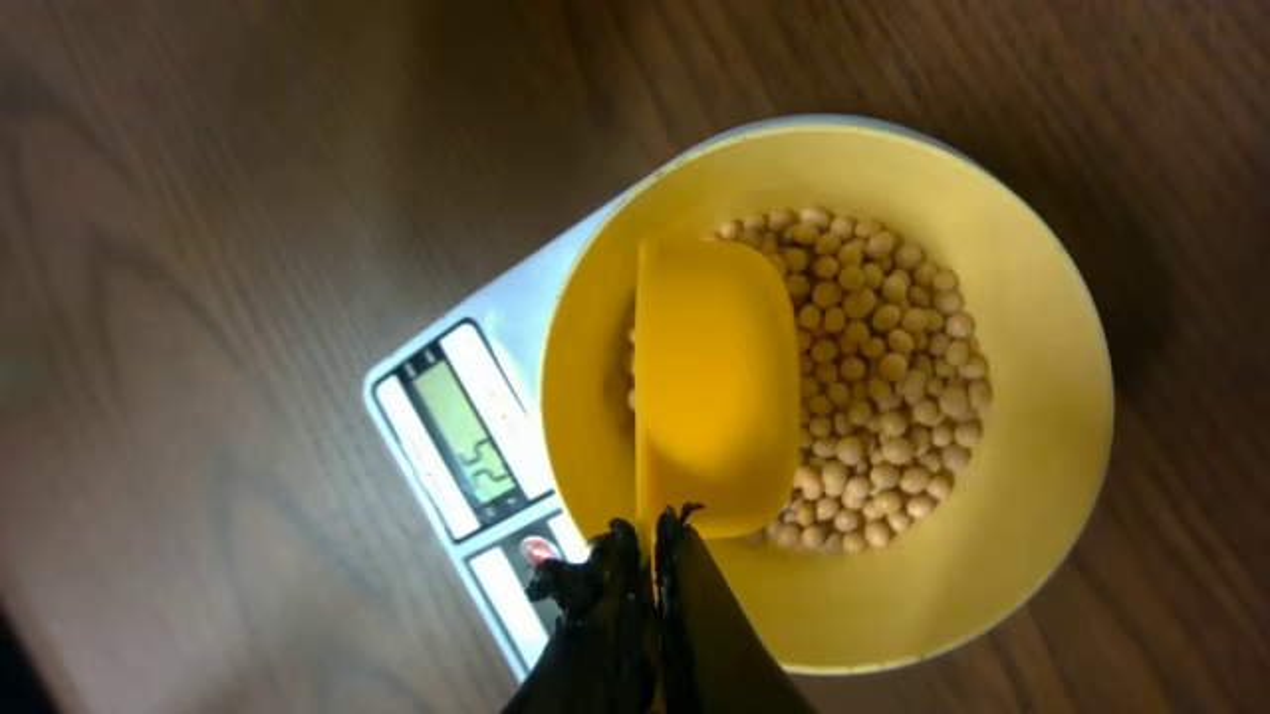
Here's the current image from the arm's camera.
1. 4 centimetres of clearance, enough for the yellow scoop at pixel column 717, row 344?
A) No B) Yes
B) Yes
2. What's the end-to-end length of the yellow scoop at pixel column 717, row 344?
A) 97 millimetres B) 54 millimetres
B) 54 millimetres
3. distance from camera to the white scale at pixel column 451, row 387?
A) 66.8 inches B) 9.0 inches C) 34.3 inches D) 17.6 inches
B) 9.0 inches
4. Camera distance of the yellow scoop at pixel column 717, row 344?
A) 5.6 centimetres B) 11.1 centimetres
B) 11.1 centimetres
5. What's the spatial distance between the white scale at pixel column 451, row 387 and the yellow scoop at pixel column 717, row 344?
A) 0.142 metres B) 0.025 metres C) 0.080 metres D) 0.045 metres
A) 0.142 metres
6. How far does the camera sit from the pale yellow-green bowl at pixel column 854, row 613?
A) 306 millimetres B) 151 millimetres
B) 151 millimetres
